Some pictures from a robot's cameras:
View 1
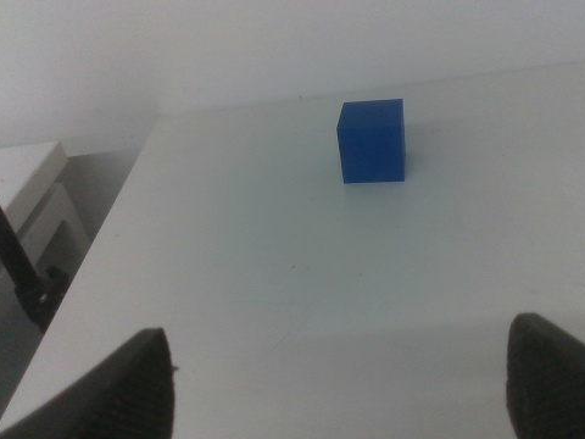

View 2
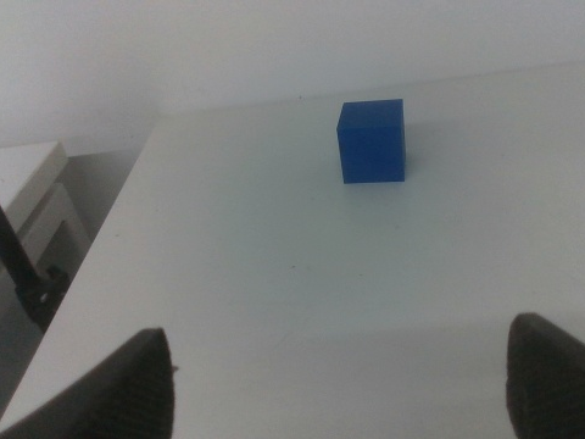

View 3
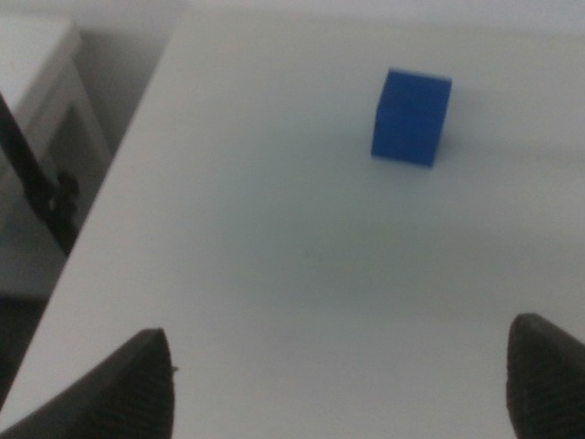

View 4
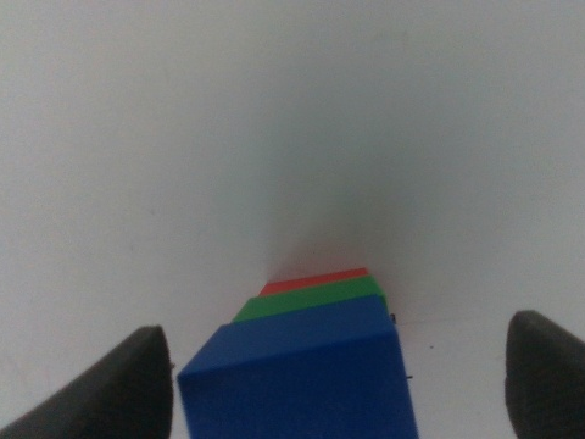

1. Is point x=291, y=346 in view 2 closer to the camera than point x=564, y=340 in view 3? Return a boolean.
false
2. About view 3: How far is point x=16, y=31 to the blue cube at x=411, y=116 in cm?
37.6 centimeters
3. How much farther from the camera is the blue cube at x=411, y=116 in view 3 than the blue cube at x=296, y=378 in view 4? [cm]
20.8 centimeters
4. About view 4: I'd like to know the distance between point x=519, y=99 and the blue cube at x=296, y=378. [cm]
17.2 centimeters
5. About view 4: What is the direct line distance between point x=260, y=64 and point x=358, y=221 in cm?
8.6 centimeters
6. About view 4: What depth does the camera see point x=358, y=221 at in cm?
25.5 centimeters
